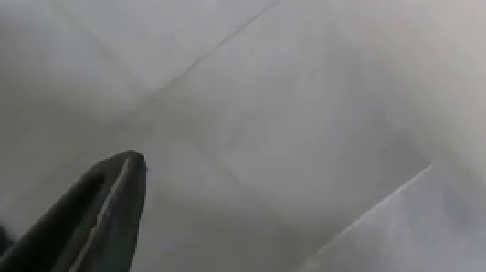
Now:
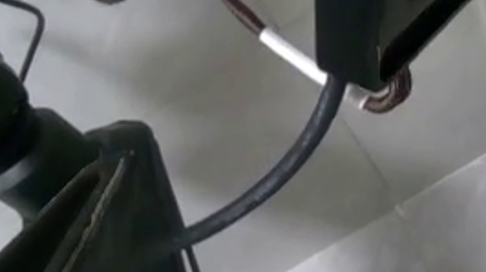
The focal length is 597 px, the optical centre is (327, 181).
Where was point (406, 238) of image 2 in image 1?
out of view
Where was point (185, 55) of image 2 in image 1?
[42, 141]
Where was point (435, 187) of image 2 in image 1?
[345, 233]
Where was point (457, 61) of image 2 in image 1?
[344, 107]
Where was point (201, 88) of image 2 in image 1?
[68, 172]
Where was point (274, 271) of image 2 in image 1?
out of view
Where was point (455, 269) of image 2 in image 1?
out of view
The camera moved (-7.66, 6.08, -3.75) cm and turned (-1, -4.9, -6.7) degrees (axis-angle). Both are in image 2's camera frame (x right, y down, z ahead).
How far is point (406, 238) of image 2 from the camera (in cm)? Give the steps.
In image 1: out of view, so can't triangulate
Depth by eye: about 95.1 cm
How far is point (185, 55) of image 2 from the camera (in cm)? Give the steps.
In image 1: (42, 141)
Lens distortion: small
Without the rotation = (42, 141) rotated by (1, 4.9, 6.7) degrees = (109, 103)
Parallax in x = 109 - 185 = -76 px
Pixels from centre = 109 - 327 = -218 px
Depth = (focal length * move right - pixels from centre * move ahead) / parallax = (597 * (-7.66) - (-218) * (-3.75)) / (-76) = (-4573.02 - 817.5) / (-76) = -5390.52 / (-76) = 70.9 cm
